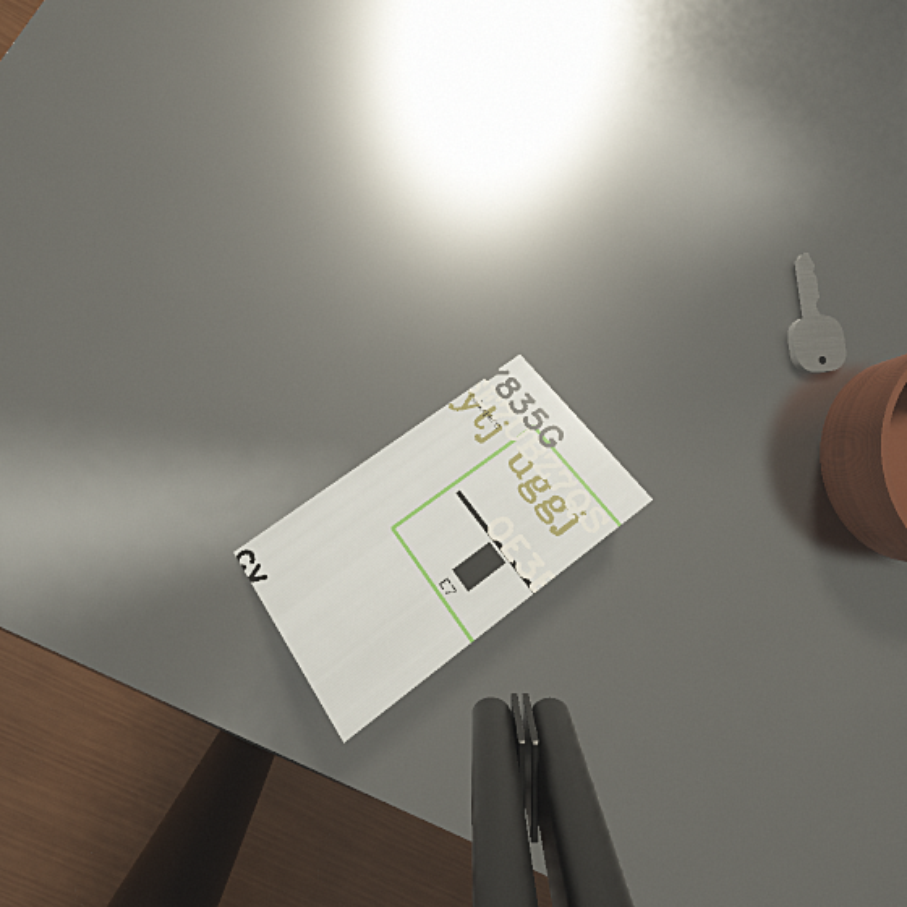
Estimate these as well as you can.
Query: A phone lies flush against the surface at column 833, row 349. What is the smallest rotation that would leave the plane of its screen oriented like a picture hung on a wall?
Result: 90 deg
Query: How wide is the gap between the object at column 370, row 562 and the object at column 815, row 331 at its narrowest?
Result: 10.9 centimeters
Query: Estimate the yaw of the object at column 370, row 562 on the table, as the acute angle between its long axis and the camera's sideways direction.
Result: 36 deg
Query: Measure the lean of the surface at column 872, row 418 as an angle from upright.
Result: 2 deg
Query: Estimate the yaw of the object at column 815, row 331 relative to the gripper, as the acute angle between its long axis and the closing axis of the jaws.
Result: 84 deg
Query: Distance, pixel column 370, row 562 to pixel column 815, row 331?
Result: 23.1 centimeters
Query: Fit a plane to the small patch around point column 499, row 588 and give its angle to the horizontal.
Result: 20 deg
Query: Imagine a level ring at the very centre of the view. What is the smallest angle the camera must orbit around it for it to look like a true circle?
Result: 9 deg
